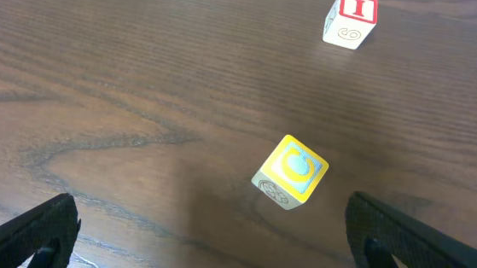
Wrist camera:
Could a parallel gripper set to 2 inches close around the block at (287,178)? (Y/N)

Y

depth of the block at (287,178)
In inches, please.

6.1 inches

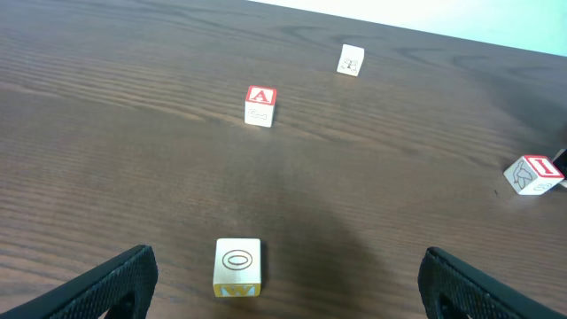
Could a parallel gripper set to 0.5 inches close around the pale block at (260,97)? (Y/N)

N

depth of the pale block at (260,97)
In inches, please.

11.8 inches

